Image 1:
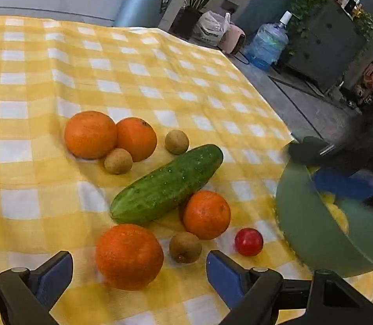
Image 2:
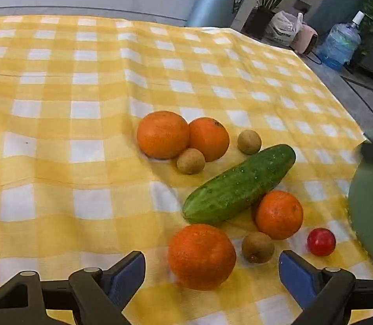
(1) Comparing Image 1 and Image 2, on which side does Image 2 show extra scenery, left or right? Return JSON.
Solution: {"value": "left"}
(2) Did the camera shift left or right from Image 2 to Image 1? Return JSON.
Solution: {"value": "right"}
